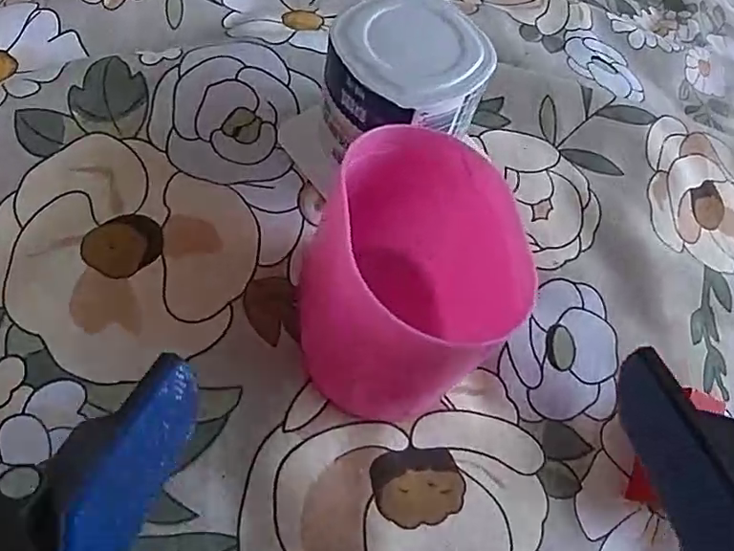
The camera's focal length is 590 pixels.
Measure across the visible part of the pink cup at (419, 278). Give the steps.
True span ≈ 7.9 cm
Opposite edges: (365, 416), (471, 149)
Span in pixels = √((471 - 365)² + (416 - 149)²) = 287 px
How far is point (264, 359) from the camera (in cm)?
15.8
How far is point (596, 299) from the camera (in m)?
0.203
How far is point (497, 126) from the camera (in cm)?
24.0
